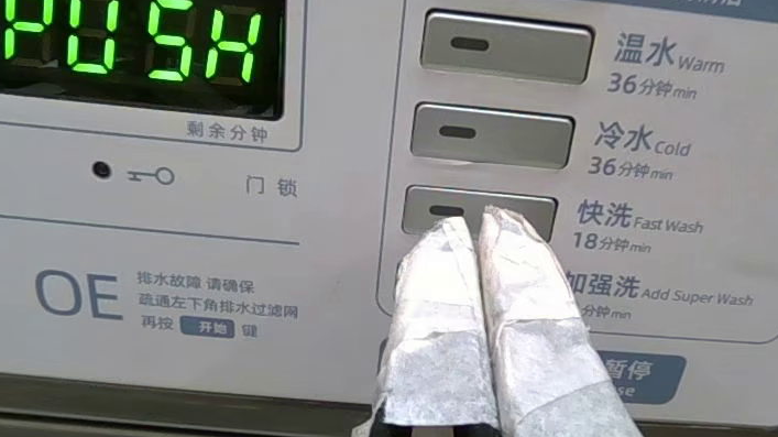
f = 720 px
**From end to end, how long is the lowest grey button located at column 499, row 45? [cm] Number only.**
2.9

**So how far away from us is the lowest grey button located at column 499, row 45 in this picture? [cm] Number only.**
12.7

